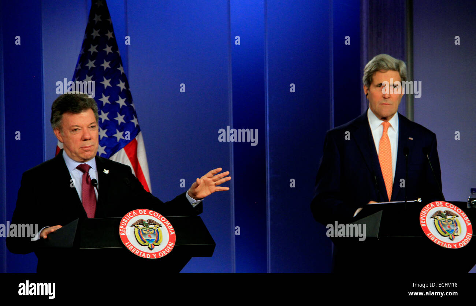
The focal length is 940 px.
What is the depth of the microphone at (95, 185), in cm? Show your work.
Opposite edges: (92, 178), (97, 191)
Physical span parallel to the image plane ≈ 6.9 cm
Apparent span = √((97 − 92)² + (191 − 178)²) = 14 px
Depth = focal length × physical span ÷ apparent span = 940 × 6.9 ÷ 14 = 463.3 cm
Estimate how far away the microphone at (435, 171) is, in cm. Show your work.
Opposite edges: (429, 148), (439, 200)
Physical span parallel to the image plane ≈ 29.4 cm
Apparent span = √((439 − 429)² + (200 − 148)²) = 53 px
Depth = focal length × physical span ÷ apparent span = 940 × 29.4 ÷ 53 = 521.4 cm
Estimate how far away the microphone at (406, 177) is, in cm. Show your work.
Opposite edges: (406, 146), (405, 202)
Physical span parallel to the image plane ≈ 28.7 cm
Apparent span = √((406 − 405)² + (202 − 146)²) = 56 px
Depth = focal length × physical span ÷ apparent span = 940 × 28.7 ÷ 56 = 481.8 cm
